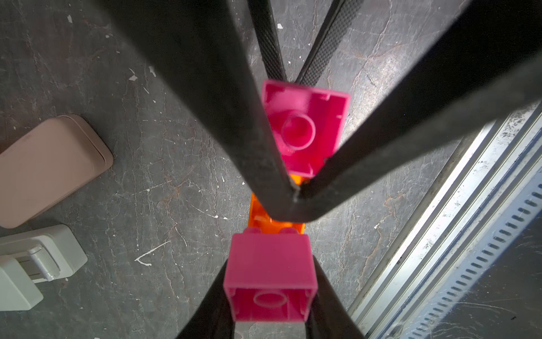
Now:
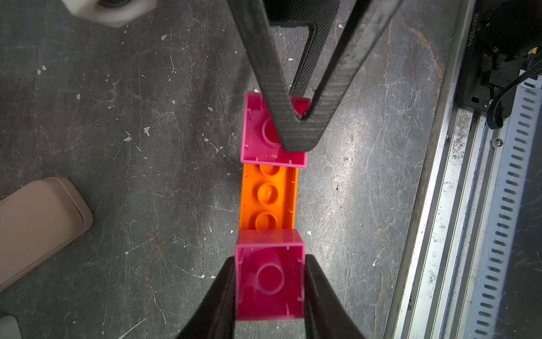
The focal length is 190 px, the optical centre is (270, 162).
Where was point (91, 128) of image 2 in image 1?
[93, 62]
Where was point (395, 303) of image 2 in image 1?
[386, 258]
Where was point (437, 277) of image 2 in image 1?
[434, 245]
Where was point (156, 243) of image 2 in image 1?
[173, 185]
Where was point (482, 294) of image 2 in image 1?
[471, 263]
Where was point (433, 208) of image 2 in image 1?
[455, 185]
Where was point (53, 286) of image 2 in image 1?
[92, 208]
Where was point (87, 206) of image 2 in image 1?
[105, 145]
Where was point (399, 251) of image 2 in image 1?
[404, 219]
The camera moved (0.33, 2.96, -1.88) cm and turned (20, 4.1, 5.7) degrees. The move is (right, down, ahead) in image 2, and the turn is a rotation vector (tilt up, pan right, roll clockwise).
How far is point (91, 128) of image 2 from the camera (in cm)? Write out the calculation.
Same point in image 1: (93, 62)
Lens distortion: small, but non-square pixels can throw off triangulation
Depth ≈ 22.6 cm
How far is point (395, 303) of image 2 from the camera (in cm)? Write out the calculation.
Same point in image 1: (386, 258)
Lens distortion: small, but non-square pixels can throw off triangulation
Depth ≈ 23.9 cm
